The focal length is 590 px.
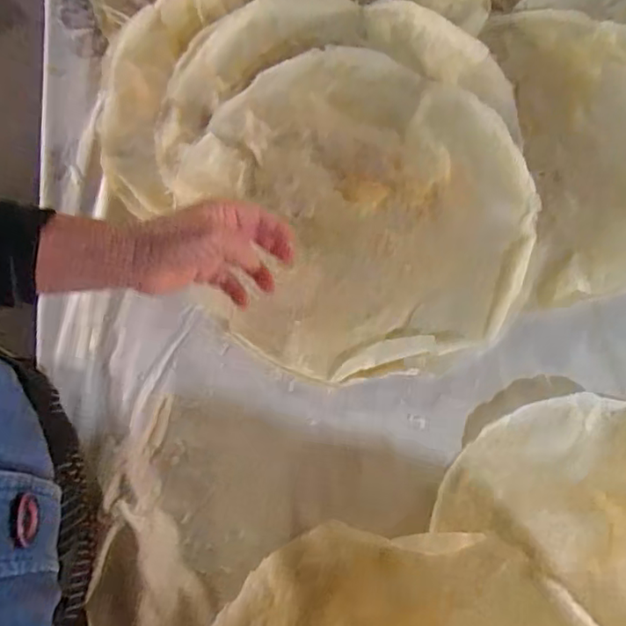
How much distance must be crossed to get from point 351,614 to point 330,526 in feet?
0.22

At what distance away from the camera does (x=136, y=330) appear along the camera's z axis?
1.929 feet

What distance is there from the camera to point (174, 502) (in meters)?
0.50

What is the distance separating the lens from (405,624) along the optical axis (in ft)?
1.53

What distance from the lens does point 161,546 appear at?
0.49m

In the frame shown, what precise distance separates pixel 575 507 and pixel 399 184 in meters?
0.35

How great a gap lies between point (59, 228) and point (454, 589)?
1.355ft

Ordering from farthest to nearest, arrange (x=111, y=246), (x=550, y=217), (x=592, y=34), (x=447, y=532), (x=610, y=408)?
(x=592, y=34)
(x=550, y=217)
(x=610, y=408)
(x=447, y=532)
(x=111, y=246)

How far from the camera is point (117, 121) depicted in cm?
63.4

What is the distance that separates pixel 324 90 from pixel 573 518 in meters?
0.48

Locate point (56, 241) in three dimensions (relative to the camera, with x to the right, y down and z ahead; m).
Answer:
(-0.186, -0.052, 0.431)

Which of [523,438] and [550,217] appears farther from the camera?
[550,217]

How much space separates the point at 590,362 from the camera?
55.8 centimetres

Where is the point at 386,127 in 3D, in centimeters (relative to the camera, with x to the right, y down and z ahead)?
(7.9, -20.1, 64.0)

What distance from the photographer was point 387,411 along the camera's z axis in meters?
0.54

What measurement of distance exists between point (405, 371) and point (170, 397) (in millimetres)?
217

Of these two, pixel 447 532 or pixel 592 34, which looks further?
pixel 592 34

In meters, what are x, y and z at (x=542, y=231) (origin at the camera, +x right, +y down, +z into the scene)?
(0.237, -0.084, 0.609)

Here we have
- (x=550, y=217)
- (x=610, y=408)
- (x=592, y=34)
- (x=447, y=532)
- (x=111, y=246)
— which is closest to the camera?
(x=111, y=246)

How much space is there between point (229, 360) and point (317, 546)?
18.1cm

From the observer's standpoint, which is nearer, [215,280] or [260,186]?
[215,280]

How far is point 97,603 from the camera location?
1.535 feet

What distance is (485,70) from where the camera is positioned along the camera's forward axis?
0.64 m
